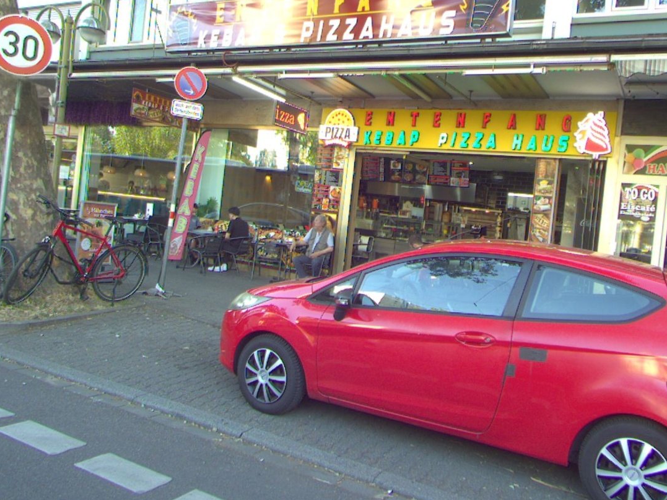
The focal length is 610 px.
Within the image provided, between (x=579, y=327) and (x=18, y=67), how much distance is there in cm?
572

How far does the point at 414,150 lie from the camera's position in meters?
10.3

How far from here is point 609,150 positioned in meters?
8.70

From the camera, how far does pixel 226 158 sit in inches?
508

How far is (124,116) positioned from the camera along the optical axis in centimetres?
1373

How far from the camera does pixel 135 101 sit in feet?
36.7

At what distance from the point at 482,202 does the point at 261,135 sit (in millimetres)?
5897

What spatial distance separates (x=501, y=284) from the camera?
4.12 m

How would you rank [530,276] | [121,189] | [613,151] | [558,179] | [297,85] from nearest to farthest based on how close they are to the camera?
[530,276] → [613,151] → [558,179] → [297,85] → [121,189]

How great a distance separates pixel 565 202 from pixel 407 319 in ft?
31.3

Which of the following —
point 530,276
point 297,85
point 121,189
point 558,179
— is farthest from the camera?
point 121,189

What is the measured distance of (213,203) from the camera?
13061mm

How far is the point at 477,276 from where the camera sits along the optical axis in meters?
4.16

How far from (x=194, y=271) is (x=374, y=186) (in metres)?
6.49

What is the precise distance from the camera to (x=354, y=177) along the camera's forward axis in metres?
11.0

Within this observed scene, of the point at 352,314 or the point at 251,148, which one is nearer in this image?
the point at 352,314

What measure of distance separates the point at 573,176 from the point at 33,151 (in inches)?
398

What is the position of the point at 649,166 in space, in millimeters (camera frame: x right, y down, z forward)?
(4456, -1133, 8556)

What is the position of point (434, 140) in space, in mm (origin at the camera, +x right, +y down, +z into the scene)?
(1674, -1754, 10098)

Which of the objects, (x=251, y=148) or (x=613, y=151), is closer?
(x=613, y=151)

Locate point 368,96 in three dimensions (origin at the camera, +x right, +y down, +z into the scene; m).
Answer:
(0.60, -2.59, 10.62)

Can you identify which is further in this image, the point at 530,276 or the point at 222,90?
the point at 222,90

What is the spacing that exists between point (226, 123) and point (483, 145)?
542 cm
